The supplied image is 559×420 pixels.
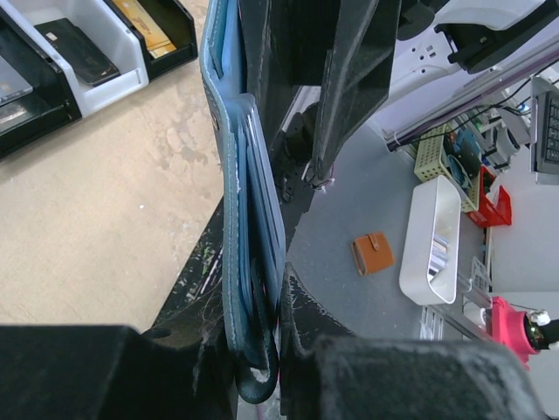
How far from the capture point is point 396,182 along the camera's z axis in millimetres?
896

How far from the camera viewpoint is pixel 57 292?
40.0 cm

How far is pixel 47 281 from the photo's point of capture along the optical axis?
398 mm

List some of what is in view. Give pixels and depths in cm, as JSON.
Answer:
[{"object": "white tub", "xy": [432, 237], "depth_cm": 76.5}, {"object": "grey floor", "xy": [349, 201], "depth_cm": 76.0}, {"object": "soft teal-blue leather-like card holder", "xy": [249, 220], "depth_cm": 9.8}]

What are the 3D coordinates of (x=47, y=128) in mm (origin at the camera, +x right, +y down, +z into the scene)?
(-296, -106, 421)

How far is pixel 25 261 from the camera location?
0.392m

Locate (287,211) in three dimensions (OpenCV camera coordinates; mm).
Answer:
(7, -3, 641)

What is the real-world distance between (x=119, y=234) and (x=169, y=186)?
4.21 inches

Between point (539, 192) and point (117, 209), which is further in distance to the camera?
point (539, 192)

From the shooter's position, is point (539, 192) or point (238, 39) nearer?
point (238, 39)

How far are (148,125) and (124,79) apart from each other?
0.243ft

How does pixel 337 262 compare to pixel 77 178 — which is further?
pixel 337 262

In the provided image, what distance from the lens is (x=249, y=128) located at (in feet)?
0.324

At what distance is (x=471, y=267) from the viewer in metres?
2.730

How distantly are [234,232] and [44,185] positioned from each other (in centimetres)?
44.8

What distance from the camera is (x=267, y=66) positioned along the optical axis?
0.466 ft

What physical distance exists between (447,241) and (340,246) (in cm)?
32.9

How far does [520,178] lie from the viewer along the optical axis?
3.147 m
